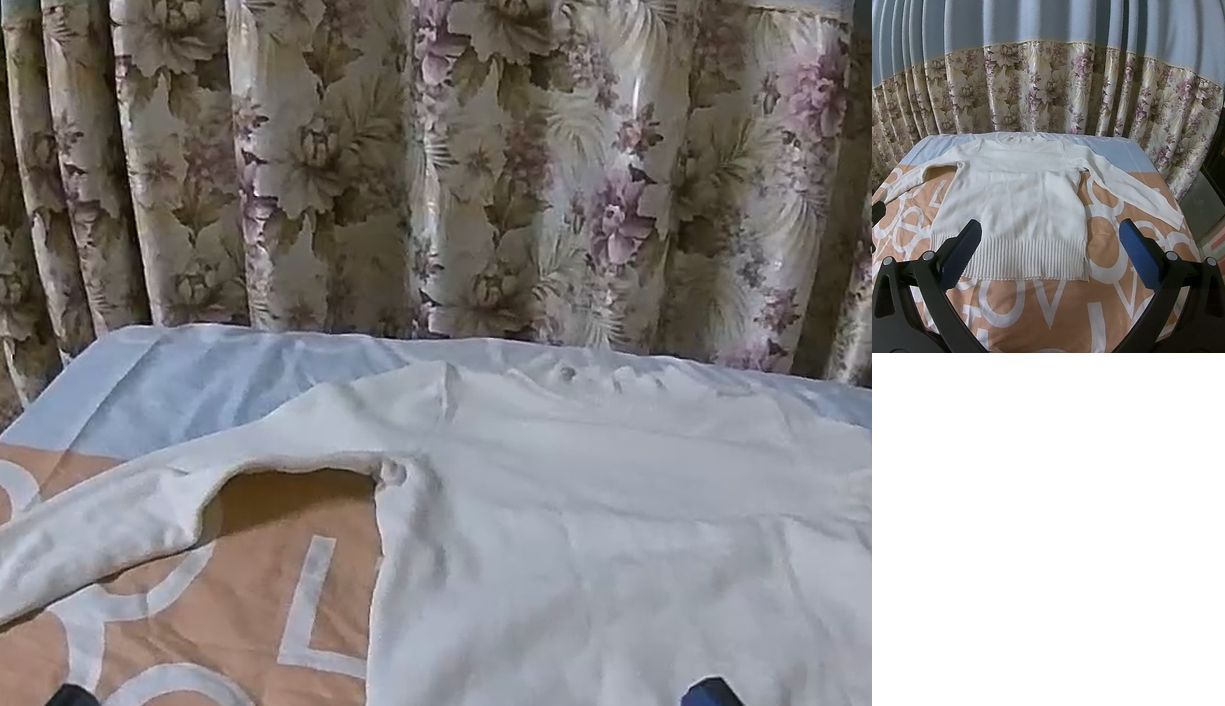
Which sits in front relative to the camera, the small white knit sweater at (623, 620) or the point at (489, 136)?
small white knit sweater at (623, 620)
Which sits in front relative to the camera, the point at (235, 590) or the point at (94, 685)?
point at (94, 685)
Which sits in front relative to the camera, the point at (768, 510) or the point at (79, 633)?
point at (79, 633)
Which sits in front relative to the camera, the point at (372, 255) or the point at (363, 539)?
point at (363, 539)
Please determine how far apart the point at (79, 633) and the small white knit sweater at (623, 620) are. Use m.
0.327
